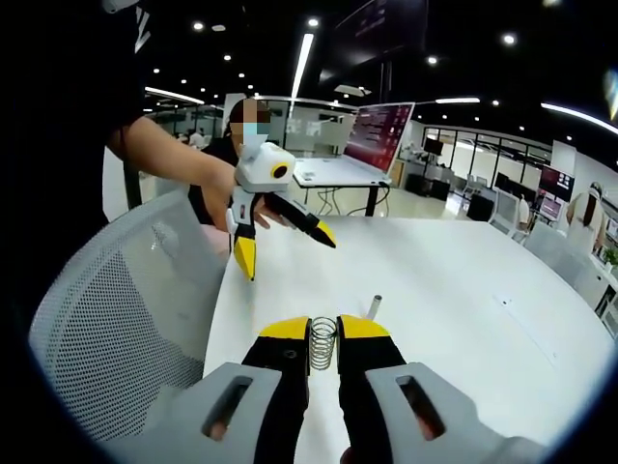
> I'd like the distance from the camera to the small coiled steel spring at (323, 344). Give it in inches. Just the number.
4.4
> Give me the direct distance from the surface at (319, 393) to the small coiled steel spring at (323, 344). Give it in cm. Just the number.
13.3
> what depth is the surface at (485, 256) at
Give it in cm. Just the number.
51.8
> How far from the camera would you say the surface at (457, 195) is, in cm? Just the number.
469.4
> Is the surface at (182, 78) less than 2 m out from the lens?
No
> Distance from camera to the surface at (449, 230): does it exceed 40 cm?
Yes
